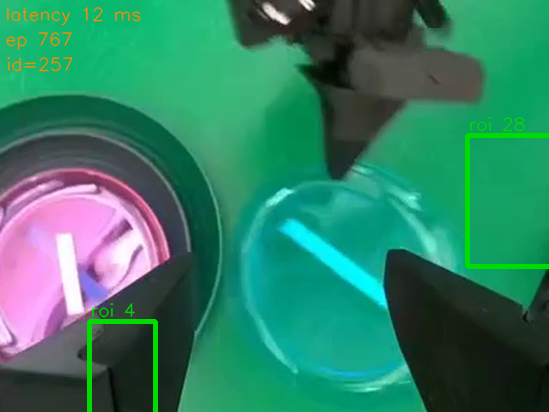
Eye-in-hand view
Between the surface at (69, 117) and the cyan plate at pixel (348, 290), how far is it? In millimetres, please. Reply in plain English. My estimate is 260mm.
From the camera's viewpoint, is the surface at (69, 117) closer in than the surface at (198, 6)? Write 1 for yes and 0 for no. 1
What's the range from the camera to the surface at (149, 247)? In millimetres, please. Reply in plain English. 333mm, roughly.
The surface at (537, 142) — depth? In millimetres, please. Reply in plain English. 411mm.
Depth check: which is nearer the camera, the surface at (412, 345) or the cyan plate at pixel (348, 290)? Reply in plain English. Closer: the surface at (412, 345)
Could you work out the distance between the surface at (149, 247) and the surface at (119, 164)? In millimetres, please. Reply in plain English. It's about 68mm.
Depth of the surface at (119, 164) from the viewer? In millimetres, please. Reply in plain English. It's 340mm away.
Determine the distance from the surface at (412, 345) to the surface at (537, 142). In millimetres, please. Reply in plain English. Just about 386mm.
